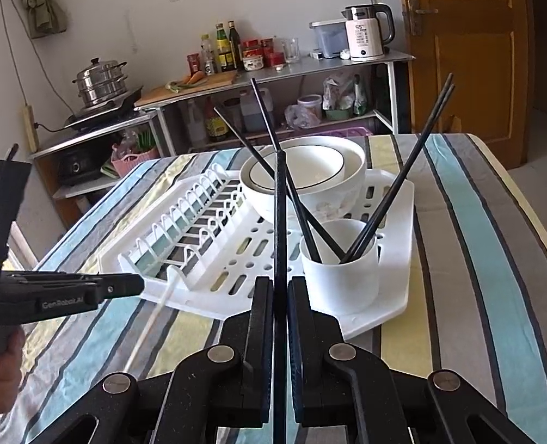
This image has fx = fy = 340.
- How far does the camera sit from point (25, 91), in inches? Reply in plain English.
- From the viewpoint of this photo, point (25, 91) is 49.5 inches away.
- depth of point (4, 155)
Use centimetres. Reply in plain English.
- Point (4, 155) is at a depth of 114.7 centimetres.
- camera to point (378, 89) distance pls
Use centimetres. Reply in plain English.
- From the viewpoint of this photo, point (378, 89) is 157.5 centimetres away.
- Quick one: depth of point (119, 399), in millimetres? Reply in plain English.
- From where the picture was taken, point (119, 399) is about 63 millimetres away.
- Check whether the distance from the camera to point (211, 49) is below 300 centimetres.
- Yep
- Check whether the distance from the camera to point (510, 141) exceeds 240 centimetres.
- Nope
